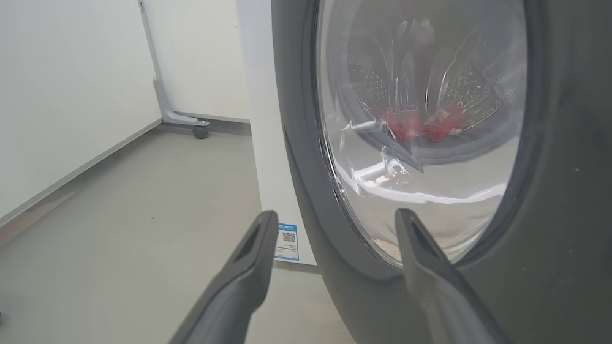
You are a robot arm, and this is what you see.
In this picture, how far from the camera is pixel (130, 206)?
Its depth is about 69.5 centimetres.
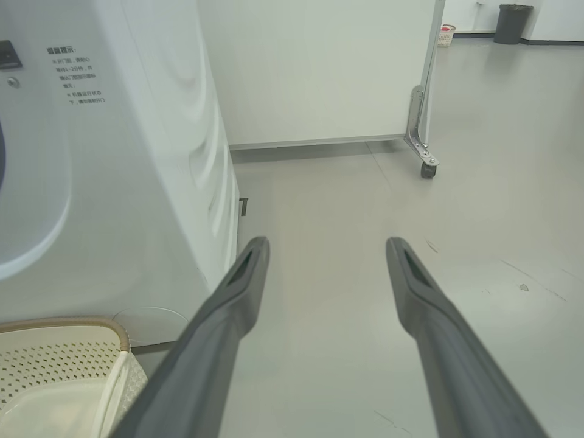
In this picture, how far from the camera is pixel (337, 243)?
Its depth is about 74.5 centimetres.
